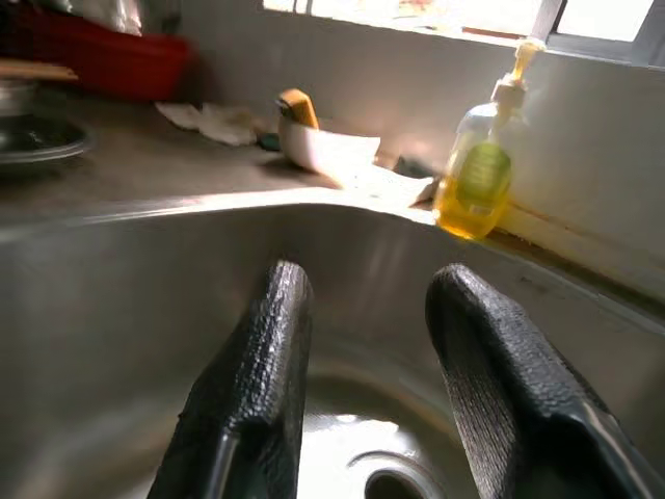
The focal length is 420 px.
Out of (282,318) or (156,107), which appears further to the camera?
(156,107)

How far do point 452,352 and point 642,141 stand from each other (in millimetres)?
387

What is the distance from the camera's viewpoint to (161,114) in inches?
25.34

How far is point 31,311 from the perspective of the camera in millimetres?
258

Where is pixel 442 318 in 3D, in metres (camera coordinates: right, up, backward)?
(0.024, -0.016, -0.094)

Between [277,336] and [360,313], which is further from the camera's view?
[360,313]

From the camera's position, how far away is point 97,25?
2.028ft

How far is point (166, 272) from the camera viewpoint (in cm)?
33.0

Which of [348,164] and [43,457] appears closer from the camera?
[43,457]

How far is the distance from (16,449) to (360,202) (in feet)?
1.134

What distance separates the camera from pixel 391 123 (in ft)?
1.769

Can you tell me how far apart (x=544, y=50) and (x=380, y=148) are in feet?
0.703

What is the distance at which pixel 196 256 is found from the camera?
345 mm

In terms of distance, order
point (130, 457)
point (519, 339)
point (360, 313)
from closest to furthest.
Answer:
point (519, 339) < point (130, 457) < point (360, 313)

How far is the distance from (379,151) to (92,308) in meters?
0.384

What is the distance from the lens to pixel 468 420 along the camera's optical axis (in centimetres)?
7.6

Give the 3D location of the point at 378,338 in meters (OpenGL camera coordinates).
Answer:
(0.050, -0.104, -0.469)

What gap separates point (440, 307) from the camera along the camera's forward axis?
3.72 inches

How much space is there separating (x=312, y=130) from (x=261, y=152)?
0.349 feet

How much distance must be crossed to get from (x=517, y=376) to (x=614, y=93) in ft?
1.360

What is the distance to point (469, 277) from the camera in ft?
0.298

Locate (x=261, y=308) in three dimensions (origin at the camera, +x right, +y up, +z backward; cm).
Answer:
(-1.3, -1.1, -7.6)

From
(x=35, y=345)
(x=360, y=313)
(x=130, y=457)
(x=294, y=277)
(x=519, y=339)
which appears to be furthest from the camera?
(x=360, y=313)
